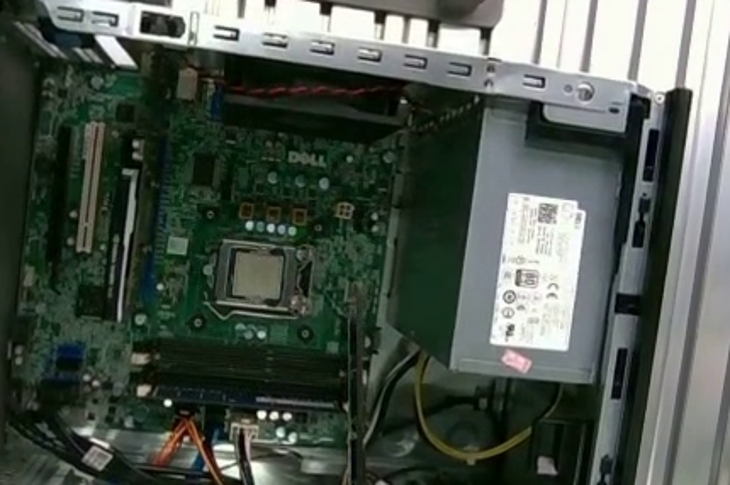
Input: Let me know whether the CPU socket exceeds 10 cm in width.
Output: No.
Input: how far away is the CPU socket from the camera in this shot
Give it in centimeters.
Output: 46.4
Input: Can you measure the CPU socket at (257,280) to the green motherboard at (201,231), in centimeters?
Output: 5.1
